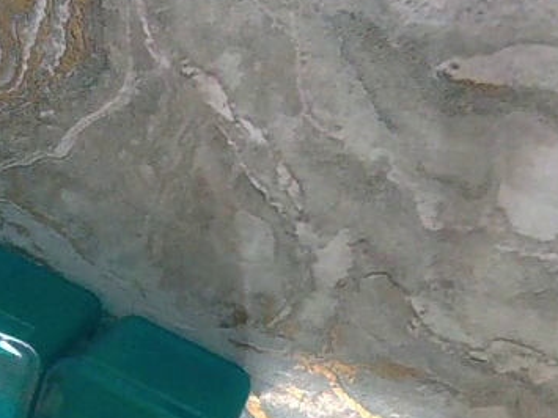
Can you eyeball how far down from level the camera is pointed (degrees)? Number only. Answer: 73
